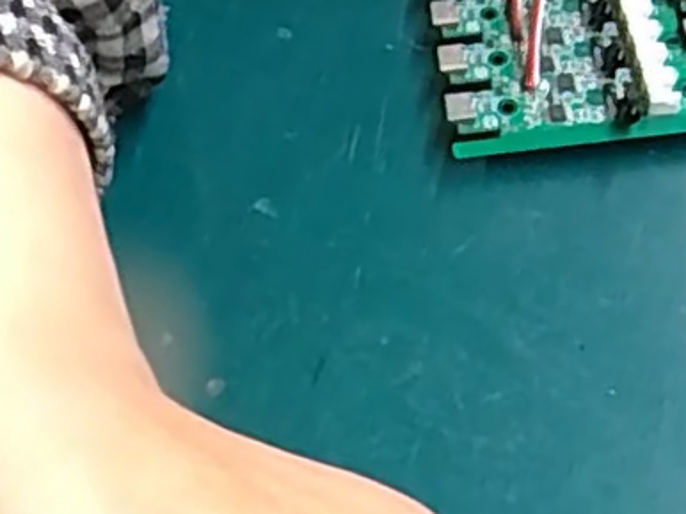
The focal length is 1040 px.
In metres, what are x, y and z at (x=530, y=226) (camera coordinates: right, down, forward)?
(0.044, -0.007, 0.242)

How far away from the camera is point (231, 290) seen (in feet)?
0.793

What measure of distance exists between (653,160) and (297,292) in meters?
0.092

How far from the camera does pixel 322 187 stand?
0.841ft

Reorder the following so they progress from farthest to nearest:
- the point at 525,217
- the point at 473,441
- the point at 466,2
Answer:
the point at 466,2
the point at 525,217
the point at 473,441

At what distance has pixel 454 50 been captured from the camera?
10.19 inches

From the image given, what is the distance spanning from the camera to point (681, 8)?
260 millimetres

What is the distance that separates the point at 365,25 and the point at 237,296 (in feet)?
0.287

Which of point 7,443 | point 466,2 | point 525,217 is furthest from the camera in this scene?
point 466,2

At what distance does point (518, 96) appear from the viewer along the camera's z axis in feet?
0.825

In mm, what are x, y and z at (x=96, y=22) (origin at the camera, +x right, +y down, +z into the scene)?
(-54, -51, 230)

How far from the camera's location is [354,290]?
0.237 meters

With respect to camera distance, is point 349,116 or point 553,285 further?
point 349,116

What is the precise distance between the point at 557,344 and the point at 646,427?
2.6 cm

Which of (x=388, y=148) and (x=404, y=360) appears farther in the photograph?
(x=388, y=148)

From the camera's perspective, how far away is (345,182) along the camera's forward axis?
0.256 m

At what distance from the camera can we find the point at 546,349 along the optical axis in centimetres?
22.6

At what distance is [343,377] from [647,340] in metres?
0.067

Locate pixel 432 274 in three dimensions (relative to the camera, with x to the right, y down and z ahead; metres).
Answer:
(0.021, 0.004, 0.239)

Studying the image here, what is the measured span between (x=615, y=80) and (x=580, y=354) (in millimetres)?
70

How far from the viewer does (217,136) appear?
26.6 centimetres
